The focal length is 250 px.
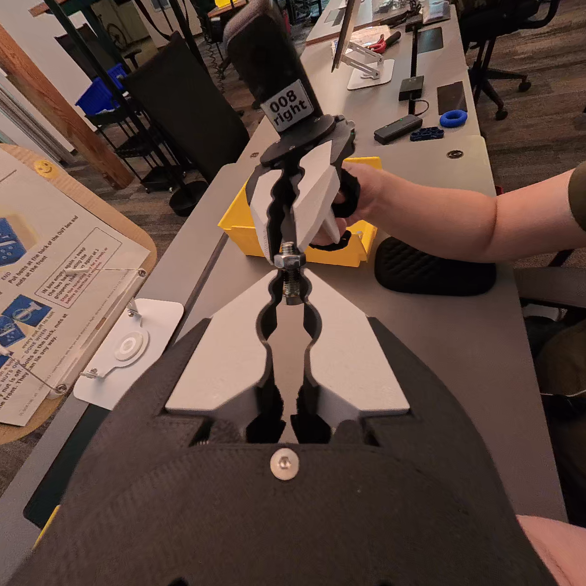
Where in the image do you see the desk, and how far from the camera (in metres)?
(473, 360), 0.345 metres

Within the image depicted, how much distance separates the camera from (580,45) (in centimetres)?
189.6

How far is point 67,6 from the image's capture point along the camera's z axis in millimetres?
1584

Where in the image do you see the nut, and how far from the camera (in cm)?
(290, 260), 13.9 cm

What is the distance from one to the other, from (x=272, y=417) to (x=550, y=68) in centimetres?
308.3

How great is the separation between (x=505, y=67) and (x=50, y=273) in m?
3.213

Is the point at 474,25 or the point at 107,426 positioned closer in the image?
the point at 107,426

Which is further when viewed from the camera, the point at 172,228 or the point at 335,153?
the point at 172,228

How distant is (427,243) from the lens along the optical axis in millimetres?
342

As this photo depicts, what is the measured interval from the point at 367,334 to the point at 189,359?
6.0 centimetres

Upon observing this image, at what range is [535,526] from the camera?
22.8cm

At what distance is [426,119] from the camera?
74.8 centimetres

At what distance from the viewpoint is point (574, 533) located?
215mm

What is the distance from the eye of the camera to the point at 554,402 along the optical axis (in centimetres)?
35.6

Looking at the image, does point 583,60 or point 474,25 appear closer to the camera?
point 474,25

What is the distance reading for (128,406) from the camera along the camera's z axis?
6.5 centimetres

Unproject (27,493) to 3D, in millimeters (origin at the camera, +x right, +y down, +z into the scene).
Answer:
(-432, 326, 400)

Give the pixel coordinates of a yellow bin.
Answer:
(336, 253)

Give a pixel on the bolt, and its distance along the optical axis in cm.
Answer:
(291, 287), 14.5 cm

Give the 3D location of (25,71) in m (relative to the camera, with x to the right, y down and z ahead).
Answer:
(-2.060, -1.705, 1.891)

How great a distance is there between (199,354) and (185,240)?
0.669m
